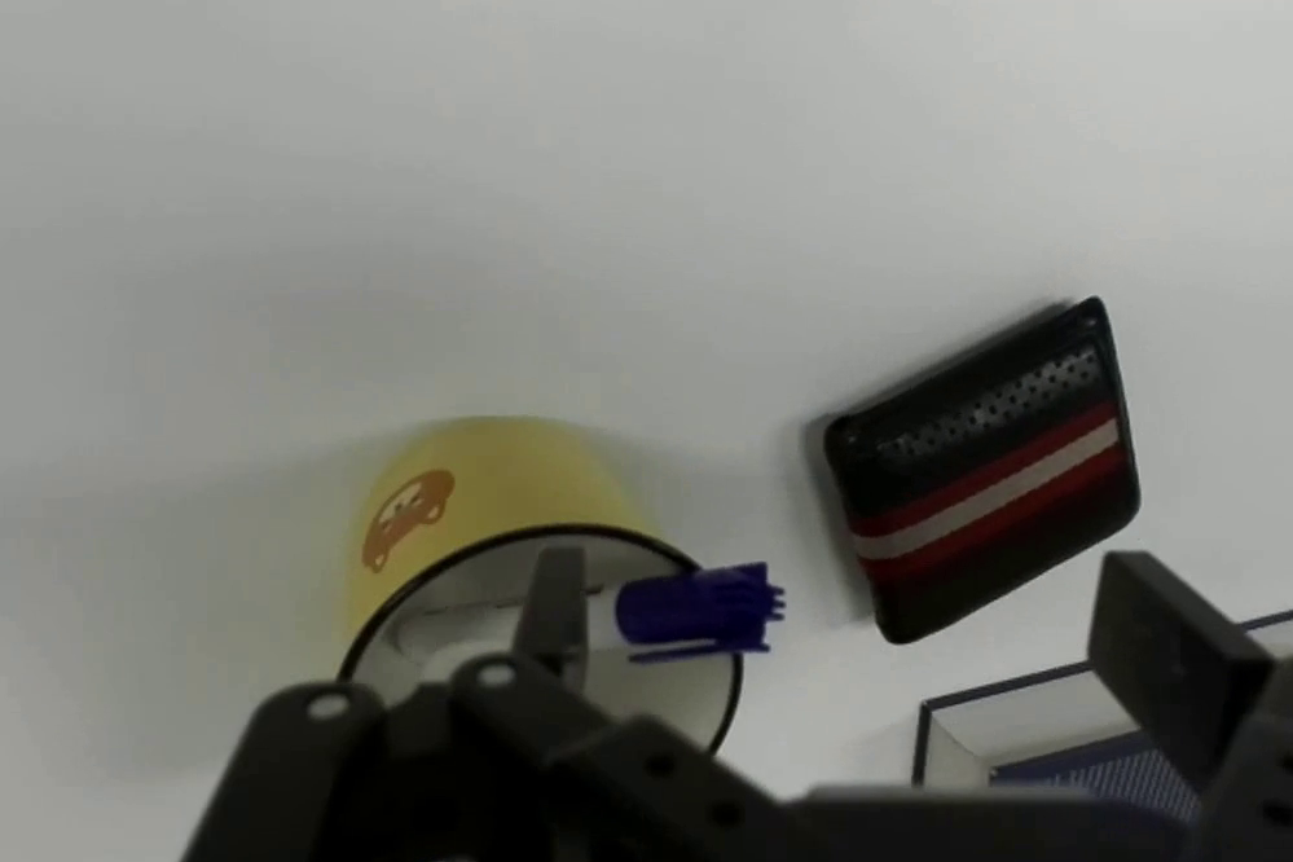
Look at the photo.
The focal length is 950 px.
Q1. The striped wallet at pixel x=981, y=464 width?
[1] 4 inches [2] 9 inches [3] 1 inch [4] 2 inches
A1. [1]

Q2. Looking at this photo, what's the depth of the yellow cup at pixel x=498, y=489?
[1] 9 inches [2] 14 inches [3] 6 inches
A2. [1]

Q3. depth from camera for the striped wallet at pixel x=981, y=464
[1] 12 inches [2] 7 inches
A3. [1]

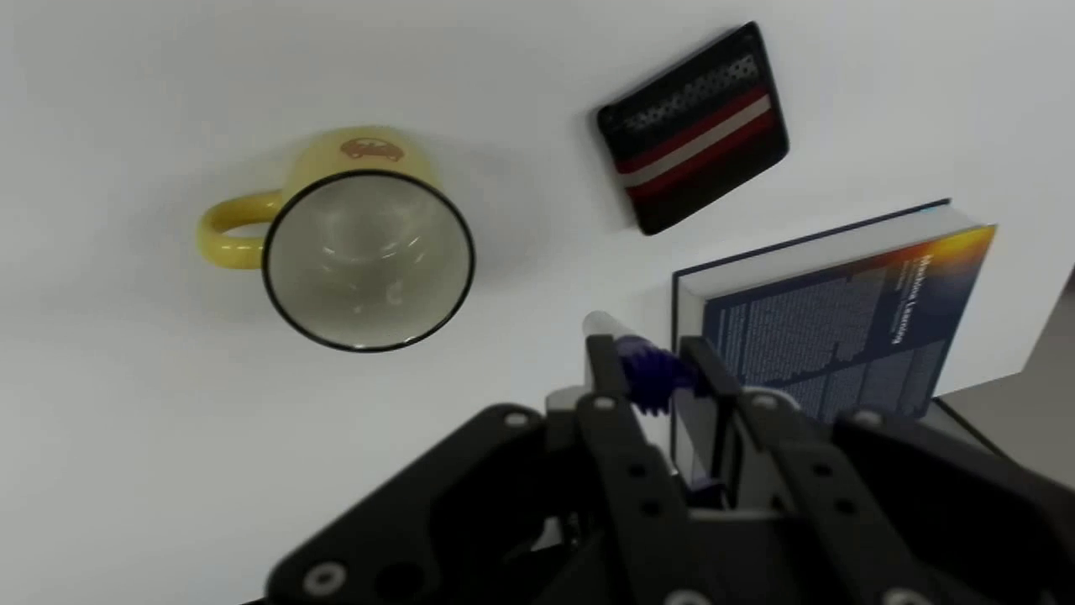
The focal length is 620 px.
Q4. Looking at this photo, what's the depth of the yellow mug at pixel x=364, y=253?
[1] 13 inches [2] 21 inches
A4. [1]

Q5. depth from camera for the striped wallet at pixel x=692, y=131
[1] 14 inches [2] 9 inches
A5. [1]

